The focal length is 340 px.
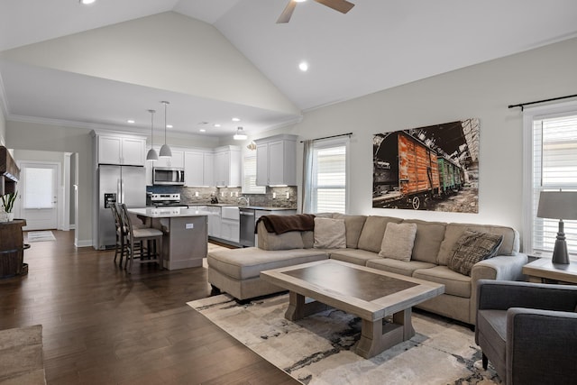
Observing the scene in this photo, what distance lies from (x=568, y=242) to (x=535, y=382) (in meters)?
2.28

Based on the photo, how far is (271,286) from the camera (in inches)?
158

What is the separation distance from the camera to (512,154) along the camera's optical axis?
3.79 metres

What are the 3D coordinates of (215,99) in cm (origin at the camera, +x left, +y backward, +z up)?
(117, -548, 150)

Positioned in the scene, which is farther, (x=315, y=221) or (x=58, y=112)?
(x=58, y=112)

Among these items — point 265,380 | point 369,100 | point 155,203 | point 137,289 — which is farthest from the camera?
point 155,203

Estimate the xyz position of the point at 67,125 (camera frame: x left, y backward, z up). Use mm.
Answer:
(4662, -7160, 1405)

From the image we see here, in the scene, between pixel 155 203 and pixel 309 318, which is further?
pixel 155 203

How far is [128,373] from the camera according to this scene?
2.38m

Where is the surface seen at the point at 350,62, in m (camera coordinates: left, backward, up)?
(-0.90, -4.94, 1.89)

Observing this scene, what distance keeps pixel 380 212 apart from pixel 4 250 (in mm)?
5452

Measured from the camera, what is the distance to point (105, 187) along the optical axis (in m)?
7.15

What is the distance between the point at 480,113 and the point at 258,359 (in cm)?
367

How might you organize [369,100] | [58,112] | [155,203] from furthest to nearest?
[155,203] → [58,112] → [369,100]

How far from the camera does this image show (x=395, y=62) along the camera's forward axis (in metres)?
4.61

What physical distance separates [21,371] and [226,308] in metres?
2.07

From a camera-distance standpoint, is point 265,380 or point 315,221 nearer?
point 265,380

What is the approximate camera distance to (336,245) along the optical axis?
4.84 meters

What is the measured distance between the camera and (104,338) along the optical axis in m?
2.94

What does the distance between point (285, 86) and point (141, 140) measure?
3.67m

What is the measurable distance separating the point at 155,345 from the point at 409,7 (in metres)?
4.27

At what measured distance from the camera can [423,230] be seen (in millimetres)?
4195

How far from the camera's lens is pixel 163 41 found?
193 inches
